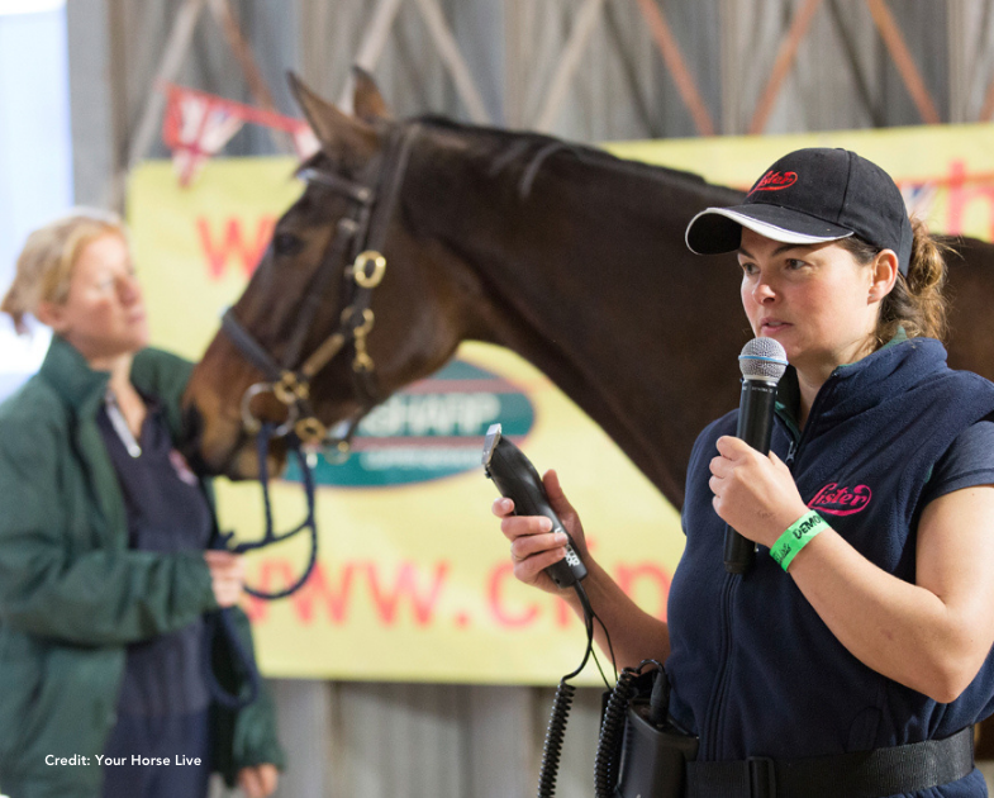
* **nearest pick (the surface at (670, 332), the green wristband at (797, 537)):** green wristband at (797, 537)
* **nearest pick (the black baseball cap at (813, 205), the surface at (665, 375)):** black baseball cap at (813, 205)
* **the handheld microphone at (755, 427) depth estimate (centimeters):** 140.5
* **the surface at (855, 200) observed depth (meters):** 1.409
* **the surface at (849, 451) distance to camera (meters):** 1.398
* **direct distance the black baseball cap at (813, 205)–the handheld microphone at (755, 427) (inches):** 9.8
